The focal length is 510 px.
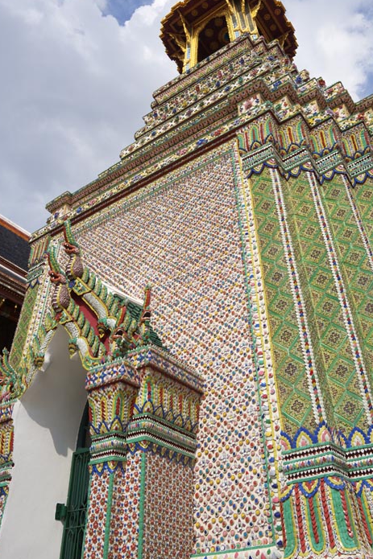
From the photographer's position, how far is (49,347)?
5238 mm

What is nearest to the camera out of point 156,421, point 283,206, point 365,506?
point 365,506

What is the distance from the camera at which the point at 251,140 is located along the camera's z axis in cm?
627

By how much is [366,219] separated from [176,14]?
9511 mm

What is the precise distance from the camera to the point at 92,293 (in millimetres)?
5079

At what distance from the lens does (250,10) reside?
1201 centimetres

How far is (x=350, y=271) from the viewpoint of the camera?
5.07 meters

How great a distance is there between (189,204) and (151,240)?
698 mm

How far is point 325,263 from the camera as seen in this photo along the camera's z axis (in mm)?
4945

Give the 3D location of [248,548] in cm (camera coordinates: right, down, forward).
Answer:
(46, 197, 381)

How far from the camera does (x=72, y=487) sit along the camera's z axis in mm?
5314

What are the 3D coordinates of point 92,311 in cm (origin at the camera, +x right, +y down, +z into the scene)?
(-90, 31, 502)

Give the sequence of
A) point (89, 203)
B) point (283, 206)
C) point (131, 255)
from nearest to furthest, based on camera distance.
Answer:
1. point (283, 206)
2. point (131, 255)
3. point (89, 203)

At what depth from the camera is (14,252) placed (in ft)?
43.6

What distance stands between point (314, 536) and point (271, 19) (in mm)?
12779

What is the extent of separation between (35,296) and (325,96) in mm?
5311

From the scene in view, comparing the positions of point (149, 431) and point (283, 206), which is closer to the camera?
point (149, 431)

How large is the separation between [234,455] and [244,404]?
1.41 ft

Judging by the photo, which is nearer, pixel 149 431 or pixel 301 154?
pixel 149 431

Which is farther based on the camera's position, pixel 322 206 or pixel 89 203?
pixel 89 203

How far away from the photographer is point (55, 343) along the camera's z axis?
5.27 metres

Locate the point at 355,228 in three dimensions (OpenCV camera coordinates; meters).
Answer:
(1.78, -0.54, 5.30)

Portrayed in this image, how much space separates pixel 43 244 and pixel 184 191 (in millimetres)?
3002
